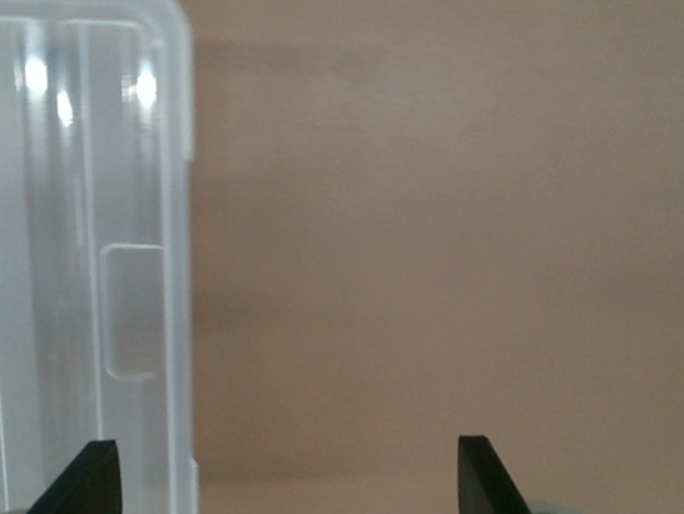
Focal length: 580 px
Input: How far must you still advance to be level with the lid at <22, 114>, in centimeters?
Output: About 22.8 cm
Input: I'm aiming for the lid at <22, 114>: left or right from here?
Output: Left
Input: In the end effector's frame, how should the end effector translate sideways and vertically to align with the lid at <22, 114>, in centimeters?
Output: Left 18.8 cm; up 11.6 cm
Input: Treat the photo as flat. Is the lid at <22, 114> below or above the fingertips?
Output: Above
